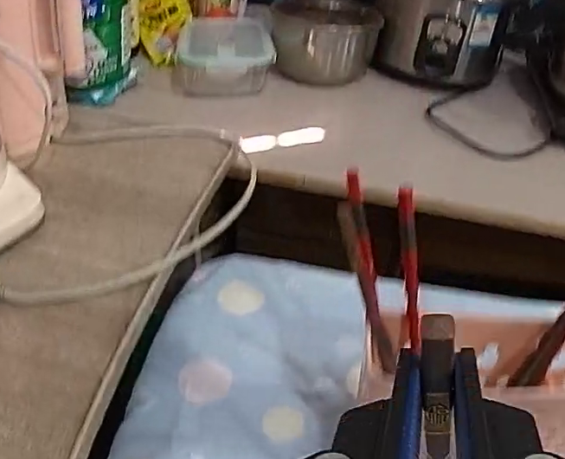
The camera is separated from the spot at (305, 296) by 21.2 in.
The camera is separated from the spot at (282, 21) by 31.2 in.
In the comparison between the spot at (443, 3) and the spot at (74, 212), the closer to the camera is the spot at (74, 212).
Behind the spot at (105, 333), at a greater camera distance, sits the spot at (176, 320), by 3.9 in.
